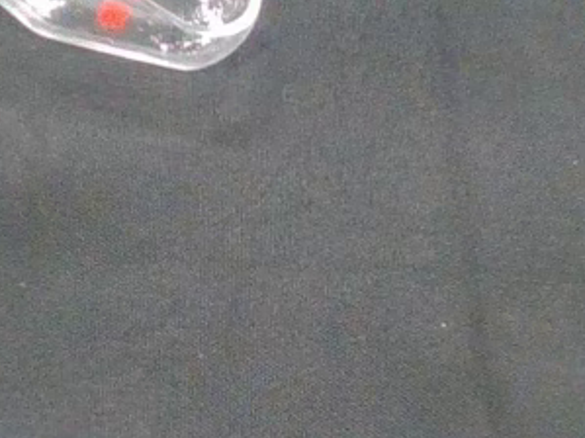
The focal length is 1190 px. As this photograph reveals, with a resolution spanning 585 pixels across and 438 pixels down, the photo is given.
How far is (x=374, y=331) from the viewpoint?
0.839ft

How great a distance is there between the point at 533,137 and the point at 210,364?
0.10 m

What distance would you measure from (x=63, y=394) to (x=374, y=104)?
0.10 m

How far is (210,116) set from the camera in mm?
276

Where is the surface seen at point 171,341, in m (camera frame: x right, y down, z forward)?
(-0.025, 0.025, 0.246)

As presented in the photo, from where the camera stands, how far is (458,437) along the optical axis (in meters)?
0.25

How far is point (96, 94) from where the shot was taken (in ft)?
0.90

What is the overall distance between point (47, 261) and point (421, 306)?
0.264 ft

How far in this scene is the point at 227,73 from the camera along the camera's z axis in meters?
0.28

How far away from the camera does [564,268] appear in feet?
0.89

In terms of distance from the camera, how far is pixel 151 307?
0.25 metres

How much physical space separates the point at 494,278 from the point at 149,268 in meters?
0.08

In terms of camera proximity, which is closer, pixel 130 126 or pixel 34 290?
pixel 34 290

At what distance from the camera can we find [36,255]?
25.1cm

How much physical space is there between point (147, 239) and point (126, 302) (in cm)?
1.6

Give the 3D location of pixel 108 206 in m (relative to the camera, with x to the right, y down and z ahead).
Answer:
(-0.040, -0.003, 0.260)

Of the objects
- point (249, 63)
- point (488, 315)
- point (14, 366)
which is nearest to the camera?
point (14, 366)

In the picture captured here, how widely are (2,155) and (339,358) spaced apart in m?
0.09

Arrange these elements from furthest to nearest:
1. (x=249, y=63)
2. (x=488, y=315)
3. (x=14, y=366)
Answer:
(x=249, y=63) → (x=488, y=315) → (x=14, y=366)

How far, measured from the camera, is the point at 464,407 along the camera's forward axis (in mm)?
251

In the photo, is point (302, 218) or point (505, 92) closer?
point (302, 218)

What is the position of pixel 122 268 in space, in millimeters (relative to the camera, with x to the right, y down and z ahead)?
(-36, 11, 253)
